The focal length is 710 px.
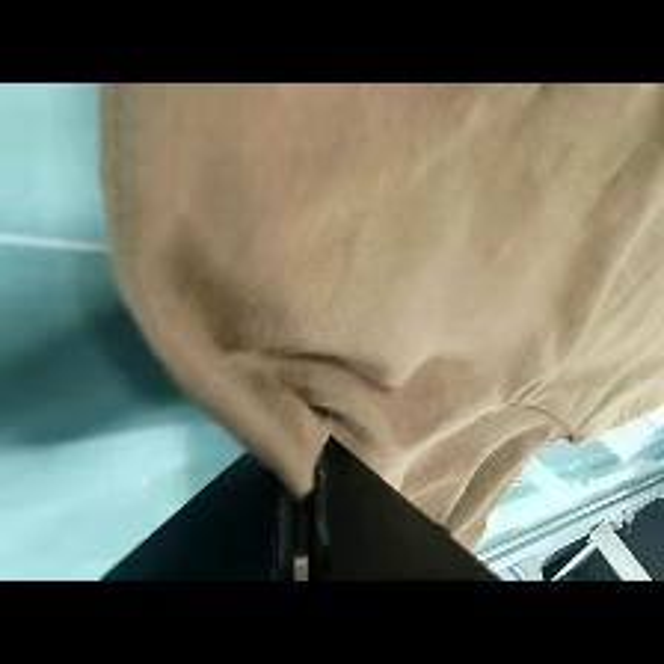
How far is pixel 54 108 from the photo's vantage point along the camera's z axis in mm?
78
